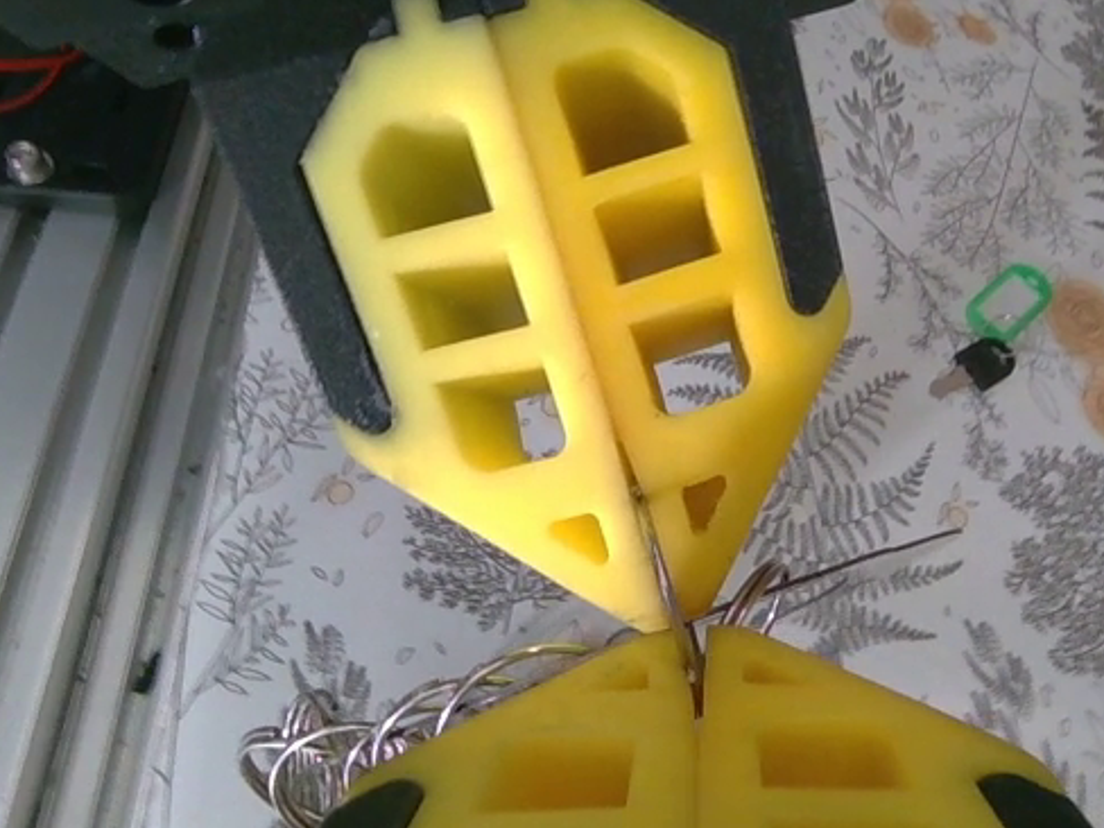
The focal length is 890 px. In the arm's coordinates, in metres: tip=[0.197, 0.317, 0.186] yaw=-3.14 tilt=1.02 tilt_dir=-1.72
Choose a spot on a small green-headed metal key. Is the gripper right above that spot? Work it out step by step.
Small green-headed metal key: at (989, 322)
Where the gripper would land: (542, 807)
Error right in the image ≈ 0.164 m
Error up in the image ≈ 0.173 m
Image right, in the arm's axes = (cos(yaw), sin(yaw)) = (cos(-3.14), sin(-3.14)) = (-1.000, -0.002)
Image up, in the arm's axes = (-sin(yaw), cos(yaw)) = (0.002, -1.000)
Move = error right × image right + error up × image up = 0.164 × (-1.000, -0.002) + 0.173 × (0.002, -1.000) = (-0.164, -0.173) m
New position = tip + move = (0.197, 0.317) + (-0.164, -0.173) = (0.033, 0.144) m
Distance to move = √((-0.164)² + (-0.173)²) = 0.238 m
Lined up (within 0.02 m)? 0.238 ≥ 0.02, so no
